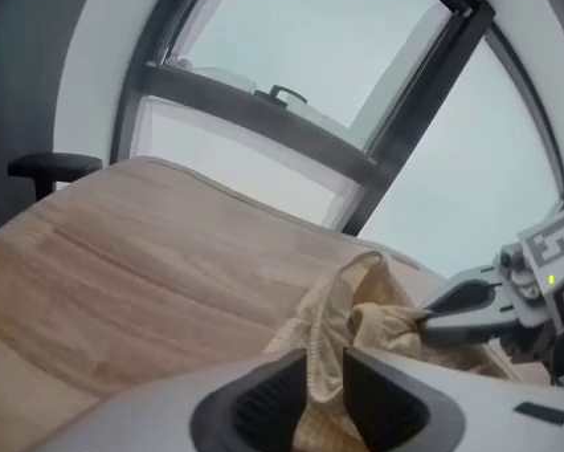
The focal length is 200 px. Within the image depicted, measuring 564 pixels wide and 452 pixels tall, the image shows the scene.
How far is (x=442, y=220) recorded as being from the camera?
821 mm

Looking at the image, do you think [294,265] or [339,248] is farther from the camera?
[339,248]

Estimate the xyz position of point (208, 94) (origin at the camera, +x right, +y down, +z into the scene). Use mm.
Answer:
(-245, -419, 595)

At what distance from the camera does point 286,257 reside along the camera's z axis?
0.28 meters

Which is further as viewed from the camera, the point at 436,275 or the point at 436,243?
the point at 436,243

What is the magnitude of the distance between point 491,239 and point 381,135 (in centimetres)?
109.4

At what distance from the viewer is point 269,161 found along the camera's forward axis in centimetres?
73.1

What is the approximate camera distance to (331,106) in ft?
2.16

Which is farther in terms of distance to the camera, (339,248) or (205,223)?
(339,248)

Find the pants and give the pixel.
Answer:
(354, 306)

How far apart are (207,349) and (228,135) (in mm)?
699

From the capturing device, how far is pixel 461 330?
0.12 m

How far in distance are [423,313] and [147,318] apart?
25.7 centimetres

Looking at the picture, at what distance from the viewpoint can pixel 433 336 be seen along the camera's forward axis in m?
0.14

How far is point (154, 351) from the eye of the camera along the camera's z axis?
4.62 inches

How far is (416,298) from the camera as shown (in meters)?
0.33

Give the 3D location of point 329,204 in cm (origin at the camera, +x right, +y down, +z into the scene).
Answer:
(18.9, -8.9, 79.9)

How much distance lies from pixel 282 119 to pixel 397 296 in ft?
2.07
